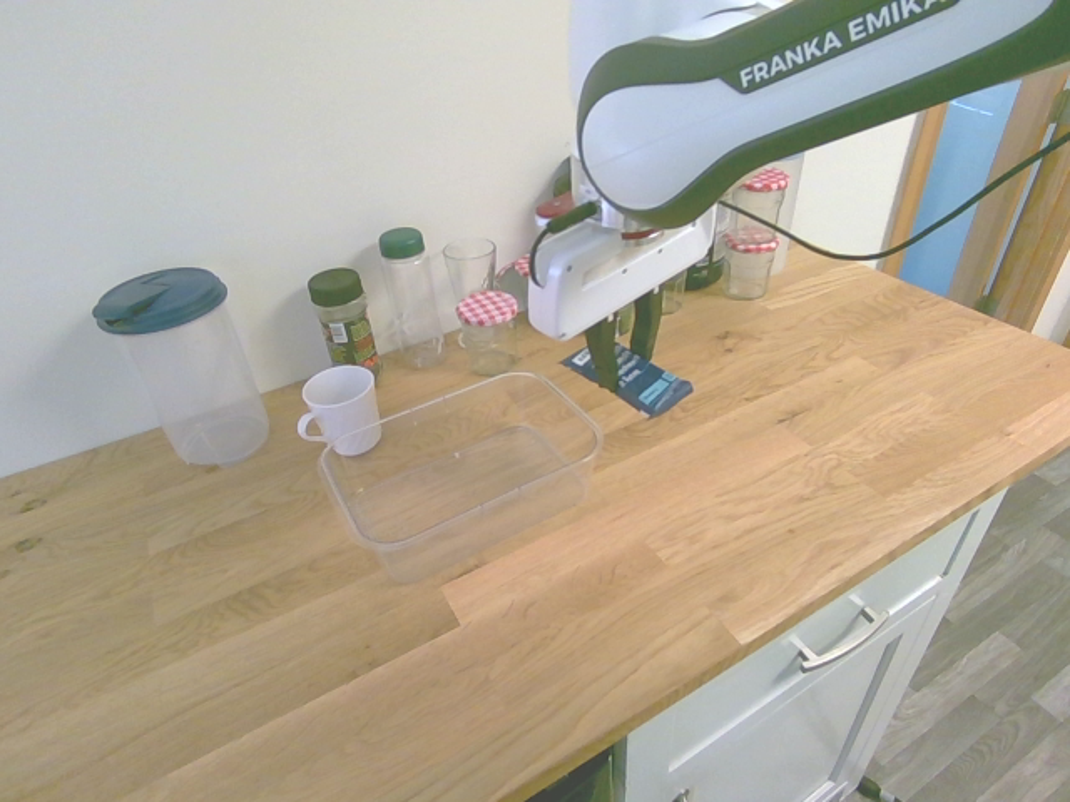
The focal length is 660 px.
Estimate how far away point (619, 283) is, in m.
0.533
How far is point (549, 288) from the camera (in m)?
0.492
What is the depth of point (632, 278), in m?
0.542
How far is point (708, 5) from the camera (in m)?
0.391
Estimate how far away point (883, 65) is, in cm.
27.1
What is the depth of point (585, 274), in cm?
50.4
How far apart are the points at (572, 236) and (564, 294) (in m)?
0.044
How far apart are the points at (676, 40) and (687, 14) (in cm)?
9.2
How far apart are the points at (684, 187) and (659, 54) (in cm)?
6.5
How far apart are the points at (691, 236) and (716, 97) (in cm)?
26.6
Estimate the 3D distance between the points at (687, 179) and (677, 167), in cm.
0.8
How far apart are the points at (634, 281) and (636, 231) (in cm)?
6.0
